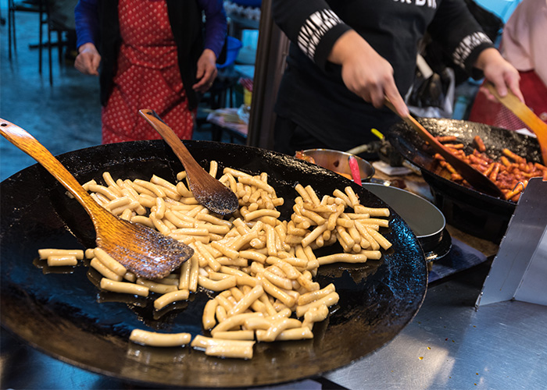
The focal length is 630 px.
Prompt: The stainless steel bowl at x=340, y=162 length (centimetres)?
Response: 19 cm.

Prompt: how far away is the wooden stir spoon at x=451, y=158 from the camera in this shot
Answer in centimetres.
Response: 155 cm.

